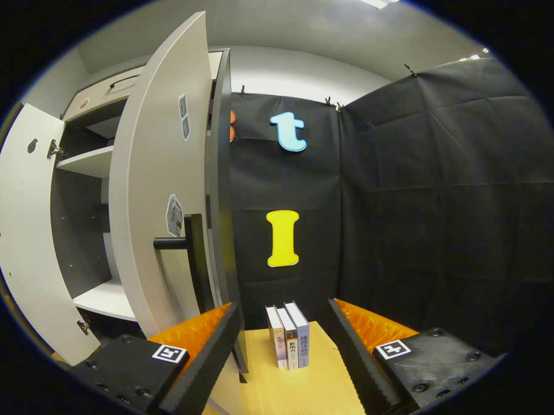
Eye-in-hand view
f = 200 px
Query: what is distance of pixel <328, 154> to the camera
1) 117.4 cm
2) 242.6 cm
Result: 1
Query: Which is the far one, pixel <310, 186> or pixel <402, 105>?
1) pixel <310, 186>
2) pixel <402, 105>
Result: 1
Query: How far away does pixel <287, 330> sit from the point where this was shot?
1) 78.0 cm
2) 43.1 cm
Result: 2
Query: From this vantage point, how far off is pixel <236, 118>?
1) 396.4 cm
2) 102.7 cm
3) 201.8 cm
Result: 2
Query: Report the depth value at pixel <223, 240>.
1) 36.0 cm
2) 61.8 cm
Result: 1
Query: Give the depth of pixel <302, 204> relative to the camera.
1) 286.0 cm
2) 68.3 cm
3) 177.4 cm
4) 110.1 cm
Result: 4
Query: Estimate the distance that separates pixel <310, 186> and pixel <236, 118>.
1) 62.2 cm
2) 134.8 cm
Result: 1
